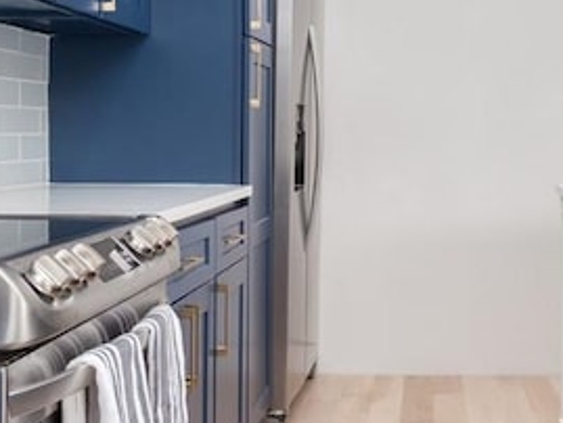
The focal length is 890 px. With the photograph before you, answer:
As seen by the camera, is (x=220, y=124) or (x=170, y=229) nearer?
(x=170, y=229)

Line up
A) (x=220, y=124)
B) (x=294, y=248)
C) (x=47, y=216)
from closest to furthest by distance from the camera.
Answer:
(x=47, y=216) < (x=220, y=124) < (x=294, y=248)

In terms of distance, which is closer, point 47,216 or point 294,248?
point 47,216

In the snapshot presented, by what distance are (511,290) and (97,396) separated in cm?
277

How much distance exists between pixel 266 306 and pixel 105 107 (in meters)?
0.88

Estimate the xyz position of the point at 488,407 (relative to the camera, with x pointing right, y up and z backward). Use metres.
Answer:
(0.81, -0.77, -3.50)

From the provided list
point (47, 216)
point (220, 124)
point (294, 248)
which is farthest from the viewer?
point (294, 248)

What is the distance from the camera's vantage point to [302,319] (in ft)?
11.9

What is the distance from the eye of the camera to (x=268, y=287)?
328 cm

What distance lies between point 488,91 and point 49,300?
2.85 metres

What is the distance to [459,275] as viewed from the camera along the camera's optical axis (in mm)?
3953

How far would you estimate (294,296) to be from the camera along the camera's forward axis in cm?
347

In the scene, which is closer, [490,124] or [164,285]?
[164,285]

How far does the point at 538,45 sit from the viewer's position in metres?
3.80

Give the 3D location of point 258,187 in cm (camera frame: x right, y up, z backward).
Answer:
(-7, 8, -312)

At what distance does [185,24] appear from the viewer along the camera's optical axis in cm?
293

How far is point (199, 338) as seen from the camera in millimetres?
2369

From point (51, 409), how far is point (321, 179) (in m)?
2.67

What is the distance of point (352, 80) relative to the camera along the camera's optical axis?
3.94m

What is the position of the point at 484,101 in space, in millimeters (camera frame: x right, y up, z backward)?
(895, 483, -3863)

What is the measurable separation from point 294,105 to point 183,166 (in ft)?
1.96

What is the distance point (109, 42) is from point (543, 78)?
1.88 metres

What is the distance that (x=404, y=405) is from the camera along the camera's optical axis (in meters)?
3.58
